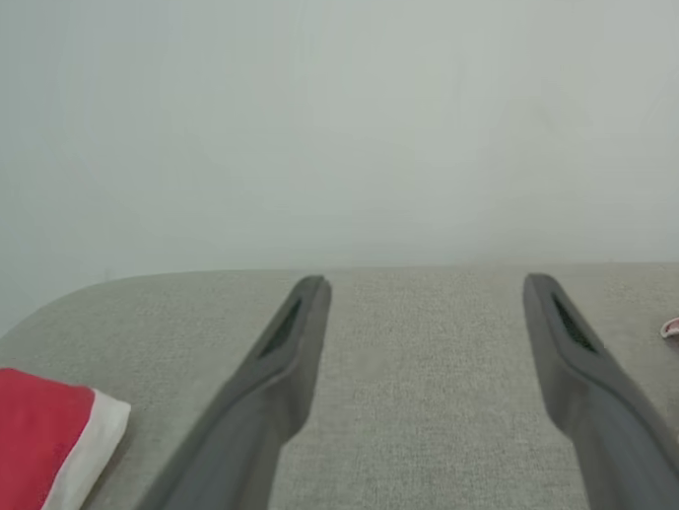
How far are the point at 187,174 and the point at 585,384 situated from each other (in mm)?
666

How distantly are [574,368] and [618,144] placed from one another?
0.607m

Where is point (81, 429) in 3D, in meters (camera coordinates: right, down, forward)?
(-0.120, 0.082, 0.244)

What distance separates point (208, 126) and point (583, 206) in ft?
1.659

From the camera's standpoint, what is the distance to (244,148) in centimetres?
65.0

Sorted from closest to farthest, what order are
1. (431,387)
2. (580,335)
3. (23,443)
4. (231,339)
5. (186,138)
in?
(580,335)
(23,443)
(431,387)
(231,339)
(186,138)

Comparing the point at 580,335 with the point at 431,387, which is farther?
the point at 431,387

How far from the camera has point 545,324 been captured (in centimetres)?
8.5

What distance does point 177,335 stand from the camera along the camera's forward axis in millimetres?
361

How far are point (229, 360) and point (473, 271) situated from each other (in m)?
0.209

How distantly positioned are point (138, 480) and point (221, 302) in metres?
0.169

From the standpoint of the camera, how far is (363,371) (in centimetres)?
29.3

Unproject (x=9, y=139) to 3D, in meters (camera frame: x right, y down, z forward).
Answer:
(-0.431, -0.152, 0.696)

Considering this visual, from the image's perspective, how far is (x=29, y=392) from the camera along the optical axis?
0.246m

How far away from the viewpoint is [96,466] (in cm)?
24.3

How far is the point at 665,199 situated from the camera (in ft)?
1.937

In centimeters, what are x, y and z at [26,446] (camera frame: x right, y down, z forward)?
(-13.5, 8.3, 22.8)

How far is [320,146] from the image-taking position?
2.073 ft

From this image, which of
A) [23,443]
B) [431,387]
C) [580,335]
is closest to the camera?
[580,335]

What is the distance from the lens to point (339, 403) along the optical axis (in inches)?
10.70

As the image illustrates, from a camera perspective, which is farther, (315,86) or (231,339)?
(315,86)

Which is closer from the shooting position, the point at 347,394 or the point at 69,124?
the point at 347,394

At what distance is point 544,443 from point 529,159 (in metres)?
0.453
